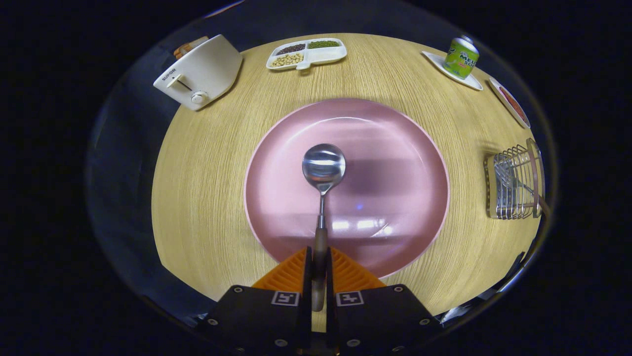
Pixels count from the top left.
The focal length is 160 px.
Q1. Find the distance between point 306,176 and the camera. Give it in mm. Format: JSON
A1. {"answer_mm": 169}

Q2. Which of point 348,263 and point 277,153 is at the front, depth-wise? Format: JSON
A2. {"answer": "point 348,263"}

Q3. Camera distance of point 336,162? Give it in mm. Format: JSON
A3. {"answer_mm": 163}

Q4. Depth order question: does point 369,83 come after point 268,83 going away from the camera? Format: JSON
A4. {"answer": false}

